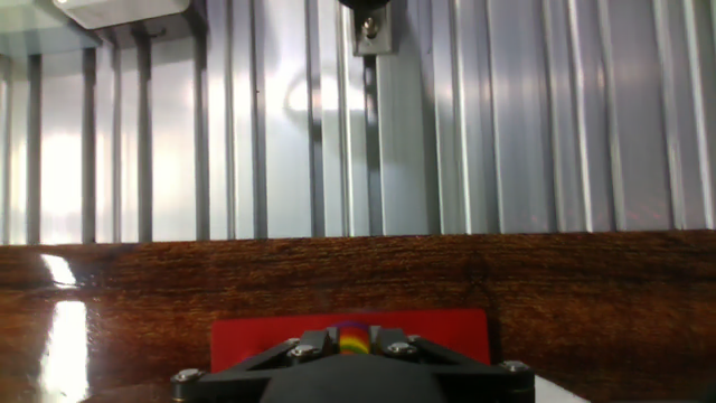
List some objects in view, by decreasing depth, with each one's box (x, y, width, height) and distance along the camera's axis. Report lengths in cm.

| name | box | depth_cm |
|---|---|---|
| metal bracket | [351, 3, 42, 53] | 33.7 |
| red box | [211, 309, 279, 64] | 32.0 |

